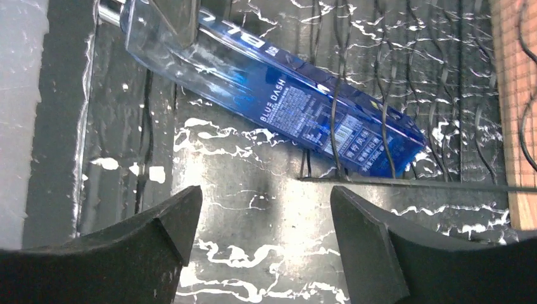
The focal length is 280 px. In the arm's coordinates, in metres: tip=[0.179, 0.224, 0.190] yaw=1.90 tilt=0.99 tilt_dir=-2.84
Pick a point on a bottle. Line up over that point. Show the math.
Bottle: pixel (245, 74)
Spot straight below the gripper: (257, 188)
Gap right in the image ≈ -0.013 m
Gap up in the image ≈ 0.096 m
Image right, in the arm's axes = (cos(yaw), sin(yaw)) = (cos(1.90), sin(1.90)) = (-0.323, 0.946)
Image up, in the arm's axes = (-sin(yaw), cos(yaw)) = (-0.946, -0.323)
Move = gap right * image right + gap up * image up = -0.013 * (-0.323, 0.946) + 0.096 * (-0.946, -0.323) = (-0.087, -0.043) m
New position = tip + move = (0.179, 0.224) + (-0.087, -0.043) = (0.092, 0.181) m
Length of the move = sqrt((-0.087)^2 + (-0.043)^2) = 0.097 m
Already lined up (within 0.02 m)? 0.097 >= 0.02, so no
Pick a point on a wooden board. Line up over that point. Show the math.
Wooden board: pixel (515, 66)
Spot straight below the gripper: (257, 188)
Gap right in the image ≈ 0.313 m
Gap up in the image ≈ 0.146 m
Image right, in the arm's axes = (cos(yaw), sin(yaw)) = (cos(1.90), sin(1.90)) = (-0.323, 0.946)
Image up, in the arm's axes = (-sin(yaw), cos(yaw)) = (-0.946, -0.323)
Move = gap right * image right + gap up * image up = 0.313 * (-0.323, 0.946) + 0.146 * (-0.946, -0.323) = (-0.239, 0.249) m
New position = tip + move = (0.179, 0.224) + (-0.239, 0.249) = (-0.060, 0.473) m
Length of the move = sqrt((-0.239)^2 + 0.249^2) = 0.345 m
Already lined up (within 0.02 m)? 0.345 >= 0.02, so no
